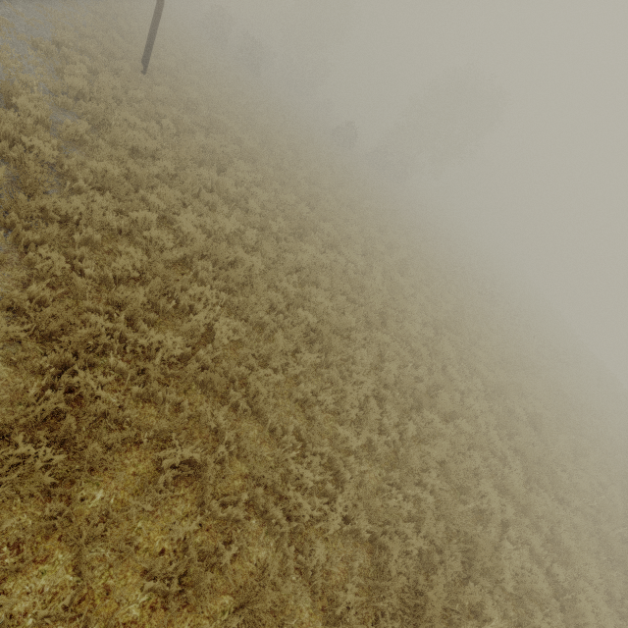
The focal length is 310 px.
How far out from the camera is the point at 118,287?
5980 millimetres

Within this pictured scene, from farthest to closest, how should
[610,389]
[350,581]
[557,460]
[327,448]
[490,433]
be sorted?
[610,389]
[557,460]
[490,433]
[327,448]
[350,581]

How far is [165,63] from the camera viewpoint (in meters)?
17.8

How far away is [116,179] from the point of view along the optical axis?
7.69 meters

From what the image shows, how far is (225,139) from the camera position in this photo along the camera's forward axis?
13.7 meters

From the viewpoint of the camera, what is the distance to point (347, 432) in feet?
19.1

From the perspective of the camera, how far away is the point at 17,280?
482 centimetres

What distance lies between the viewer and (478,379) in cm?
1117

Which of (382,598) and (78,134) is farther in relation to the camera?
(78,134)

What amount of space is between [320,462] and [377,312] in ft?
20.7

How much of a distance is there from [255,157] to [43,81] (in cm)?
744

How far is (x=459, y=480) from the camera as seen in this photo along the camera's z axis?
700 centimetres

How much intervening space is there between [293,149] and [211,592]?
2115 cm

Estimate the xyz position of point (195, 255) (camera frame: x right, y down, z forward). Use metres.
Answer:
(-2.80, -1.38, 7.44)

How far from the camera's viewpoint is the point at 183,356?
562 cm

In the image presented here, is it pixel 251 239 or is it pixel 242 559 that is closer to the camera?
pixel 242 559

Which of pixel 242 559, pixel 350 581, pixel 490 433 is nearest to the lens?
pixel 242 559

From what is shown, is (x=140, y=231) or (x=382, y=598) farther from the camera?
(x=140, y=231)

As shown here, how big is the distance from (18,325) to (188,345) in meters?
2.32

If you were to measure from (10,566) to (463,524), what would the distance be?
22.3 feet

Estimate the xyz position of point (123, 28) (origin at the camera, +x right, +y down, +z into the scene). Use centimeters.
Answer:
(-1030, -1539, 1695)
